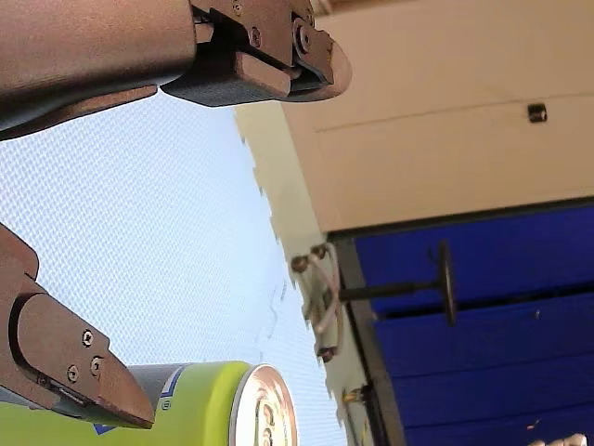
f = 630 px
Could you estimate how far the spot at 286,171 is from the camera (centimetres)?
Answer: 256.8 cm
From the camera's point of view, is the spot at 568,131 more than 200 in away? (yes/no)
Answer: no
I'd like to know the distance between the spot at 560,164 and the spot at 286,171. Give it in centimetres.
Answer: 119.3 cm
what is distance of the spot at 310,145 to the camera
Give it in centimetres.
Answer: 264.4 cm
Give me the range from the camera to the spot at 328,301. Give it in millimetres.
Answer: 2592 mm
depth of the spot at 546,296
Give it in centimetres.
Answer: 272.8 cm
